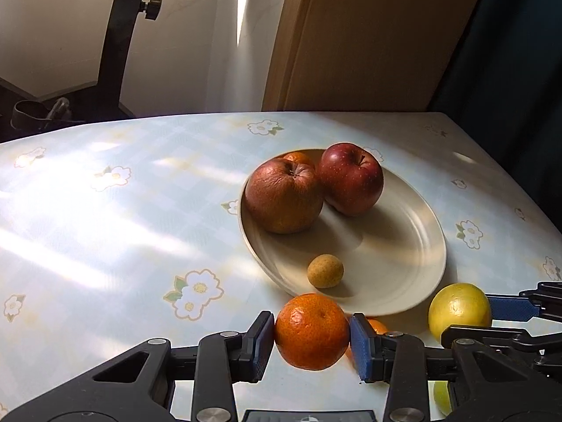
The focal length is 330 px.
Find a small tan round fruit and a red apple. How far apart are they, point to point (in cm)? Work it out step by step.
Small tan round fruit: pixel (324, 272), depth: about 23.5 cm
Red apple: pixel (351, 177), depth: about 27.1 cm
Offset across the image: about 8.0 cm
Depth offset = 27.1 - 23.5 = 3.6 cm
Distance = sqrt(offset across the image^2 + depth offset^2) = sqrt(8.0^2 + 3.6^2) = 8.8 cm
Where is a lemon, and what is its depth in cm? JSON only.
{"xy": [459, 304], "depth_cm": 19.5}
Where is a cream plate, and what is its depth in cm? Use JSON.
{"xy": [390, 250], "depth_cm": 29.3}
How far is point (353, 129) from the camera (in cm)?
43.0
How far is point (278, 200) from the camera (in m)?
0.241
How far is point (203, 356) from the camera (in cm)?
8.3
